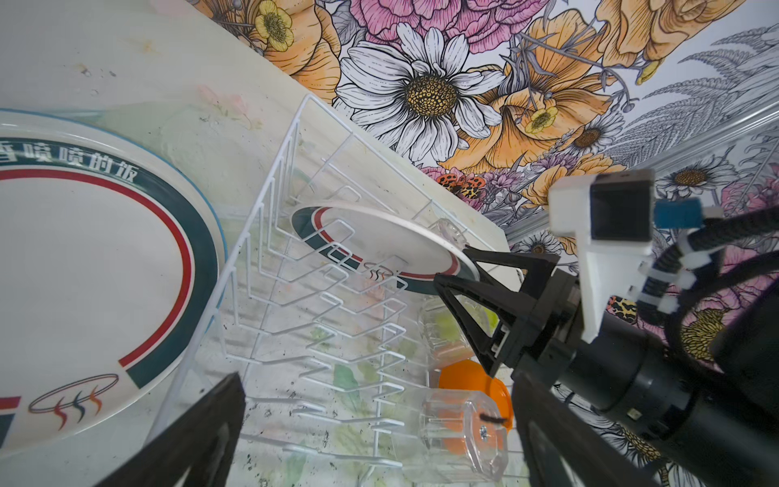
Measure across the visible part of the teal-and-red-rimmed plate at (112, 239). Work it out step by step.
True size: about 19.6 cm
Edge pixels: (113, 134), (113, 414)
Apparent size = 414 - 134 = 280 px
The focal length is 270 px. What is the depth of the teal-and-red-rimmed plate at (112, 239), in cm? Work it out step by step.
Distance = focal length * true size / apparent size = 270 * 19.6 / 280 = 18.9 cm
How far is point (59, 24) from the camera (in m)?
0.262
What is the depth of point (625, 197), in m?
0.141
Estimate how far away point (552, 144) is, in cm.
64.5
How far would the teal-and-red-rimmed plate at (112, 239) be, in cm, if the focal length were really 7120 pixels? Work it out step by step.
Distance = focal length * true size / apparent size = 7120 * 19.6 / 280 = 498.4 cm
